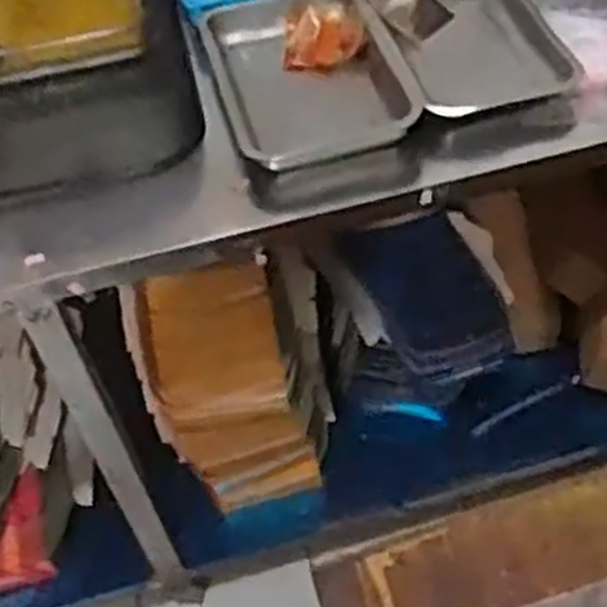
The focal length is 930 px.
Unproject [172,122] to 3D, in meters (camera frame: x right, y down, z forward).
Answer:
(-0.162, -0.227, 1.203)

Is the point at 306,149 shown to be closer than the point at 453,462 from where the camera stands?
Yes

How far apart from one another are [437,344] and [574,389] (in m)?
0.254

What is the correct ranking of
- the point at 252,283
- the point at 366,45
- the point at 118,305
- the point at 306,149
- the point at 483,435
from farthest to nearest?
the point at 483,435 > the point at 118,305 > the point at 252,283 > the point at 366,45 > the point at 306,149

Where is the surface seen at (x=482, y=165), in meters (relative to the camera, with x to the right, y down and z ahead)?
(0.217, -0.167, 1.113)

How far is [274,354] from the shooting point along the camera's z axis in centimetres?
134.2

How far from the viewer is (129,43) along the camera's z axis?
1.188m

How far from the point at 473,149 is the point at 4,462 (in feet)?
2.924

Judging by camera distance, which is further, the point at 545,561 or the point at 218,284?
the point at 218,284

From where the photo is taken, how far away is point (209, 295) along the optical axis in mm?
1323

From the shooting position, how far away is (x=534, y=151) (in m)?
1.119

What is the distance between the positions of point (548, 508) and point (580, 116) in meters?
0.531

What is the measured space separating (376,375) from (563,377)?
0.333 metres

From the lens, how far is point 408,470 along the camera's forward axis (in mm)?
1666

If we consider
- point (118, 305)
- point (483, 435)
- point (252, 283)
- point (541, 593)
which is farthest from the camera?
point (483, 435)

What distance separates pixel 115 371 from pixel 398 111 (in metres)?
0.712

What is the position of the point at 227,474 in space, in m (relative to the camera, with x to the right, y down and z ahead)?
(-0.117, 0.272, 1.487)

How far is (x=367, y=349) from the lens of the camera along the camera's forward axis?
1.649 meters

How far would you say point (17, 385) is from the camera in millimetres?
1539

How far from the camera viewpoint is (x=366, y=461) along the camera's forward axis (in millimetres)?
1676

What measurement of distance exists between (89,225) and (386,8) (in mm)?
466

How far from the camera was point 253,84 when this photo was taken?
3.851 ft
